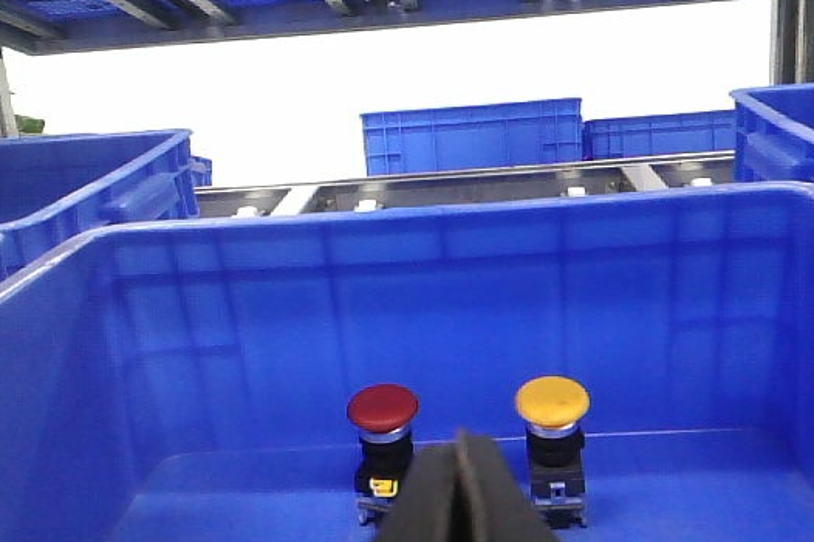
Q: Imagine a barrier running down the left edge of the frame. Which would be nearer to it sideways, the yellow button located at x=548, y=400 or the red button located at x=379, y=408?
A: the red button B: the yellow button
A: A: the red button
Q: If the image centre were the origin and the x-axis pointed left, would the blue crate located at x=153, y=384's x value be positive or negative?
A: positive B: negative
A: A: positive
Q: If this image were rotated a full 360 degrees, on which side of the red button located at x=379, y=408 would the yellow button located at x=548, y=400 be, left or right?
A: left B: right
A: B: right
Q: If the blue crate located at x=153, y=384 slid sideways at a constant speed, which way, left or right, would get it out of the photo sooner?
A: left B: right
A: A: left
